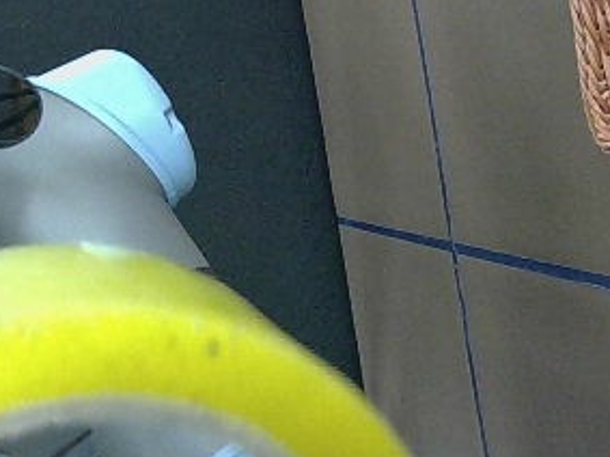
Q: is the camera less than 20 cm away from the spot at 171,162
(Y/N)
A: N.
Q: Estimate the camera's range to the spot at 104,20. Give it in centimetres.
A: About 127.3 cm.
Q: At what distance from the camera does the spot at 238,361 appear (centimetres)?
A: About 16.4 cm.
Q: Along the viewing direction, how far away is the spot at 264,231 (centimetres)?
A: About 133.9 cm.
Q: Not the pixel distance, the real one: how far is the spot at 427,268 from the spot at 264,231 (centimetres)?
A: About 36.1 cm.
Q: Farther one, the spot at 427,268 or the spot at 315,35?
A: The spot at 315,35.
